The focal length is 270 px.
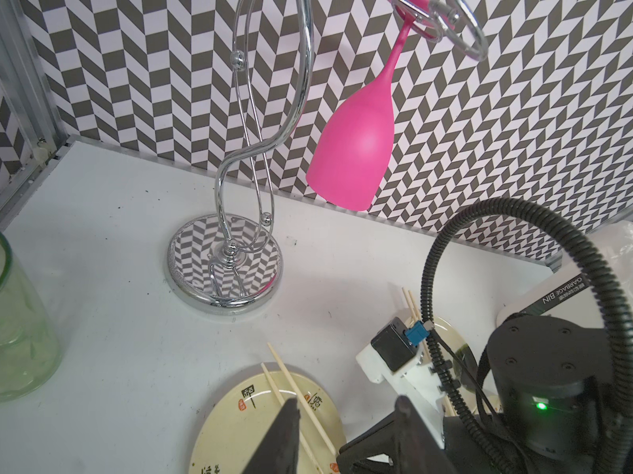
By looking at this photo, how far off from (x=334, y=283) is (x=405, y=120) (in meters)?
0.282

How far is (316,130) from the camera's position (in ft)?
1.484

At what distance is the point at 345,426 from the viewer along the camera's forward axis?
0.308 meters

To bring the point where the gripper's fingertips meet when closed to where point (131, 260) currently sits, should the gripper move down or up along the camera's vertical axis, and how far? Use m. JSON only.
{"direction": "up", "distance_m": 0.026}

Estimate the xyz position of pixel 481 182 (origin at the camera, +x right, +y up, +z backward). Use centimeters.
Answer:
(34.6, 10.6, -53.9)

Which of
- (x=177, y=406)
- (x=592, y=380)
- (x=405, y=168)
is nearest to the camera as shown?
(x=592, y=380)

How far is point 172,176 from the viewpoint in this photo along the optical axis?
44.7 cm

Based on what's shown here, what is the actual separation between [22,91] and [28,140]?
2.67 inches

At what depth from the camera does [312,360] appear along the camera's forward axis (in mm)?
347

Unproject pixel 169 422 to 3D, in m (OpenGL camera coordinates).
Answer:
(-0.145, -0.173, -0.262)

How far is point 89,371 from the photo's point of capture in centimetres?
26.9

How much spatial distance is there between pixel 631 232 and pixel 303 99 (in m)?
0.478

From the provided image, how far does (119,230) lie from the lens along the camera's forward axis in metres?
0.371

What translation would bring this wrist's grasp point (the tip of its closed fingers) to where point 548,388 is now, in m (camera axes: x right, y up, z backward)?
(0.113, -0.016, -0.033)

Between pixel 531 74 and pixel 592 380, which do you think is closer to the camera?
pixel 592 380

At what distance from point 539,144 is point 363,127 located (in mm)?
432

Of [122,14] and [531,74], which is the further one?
[531,74]

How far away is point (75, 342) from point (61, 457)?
9.4cm

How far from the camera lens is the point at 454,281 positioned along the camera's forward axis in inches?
21.77

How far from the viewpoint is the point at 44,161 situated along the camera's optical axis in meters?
0.413

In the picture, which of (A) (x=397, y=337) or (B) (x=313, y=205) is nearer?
(A) (x=397, y=337)

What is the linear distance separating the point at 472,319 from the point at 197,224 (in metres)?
0.518

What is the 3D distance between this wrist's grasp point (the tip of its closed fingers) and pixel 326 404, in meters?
0.253

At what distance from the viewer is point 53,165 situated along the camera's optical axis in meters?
0.401

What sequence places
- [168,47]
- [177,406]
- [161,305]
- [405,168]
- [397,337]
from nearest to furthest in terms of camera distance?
[397,337], [177,406], [161,305], [168,47], [405,168]

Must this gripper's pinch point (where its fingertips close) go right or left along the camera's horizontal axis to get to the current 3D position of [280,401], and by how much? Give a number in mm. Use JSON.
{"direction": "left", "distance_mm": 47}

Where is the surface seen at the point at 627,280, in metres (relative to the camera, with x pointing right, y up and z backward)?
(0.403, -0.050, -0.311)
